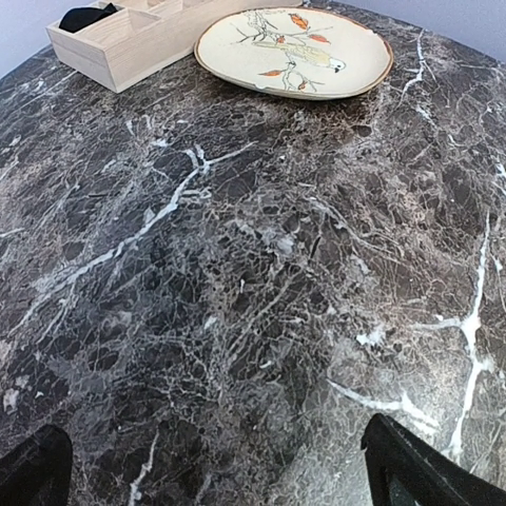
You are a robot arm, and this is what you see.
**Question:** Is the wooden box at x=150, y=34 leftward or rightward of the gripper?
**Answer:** left

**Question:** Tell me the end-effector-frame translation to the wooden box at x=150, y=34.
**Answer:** 6.4 cm left, 16.1 cm up, 31.2 cm forward

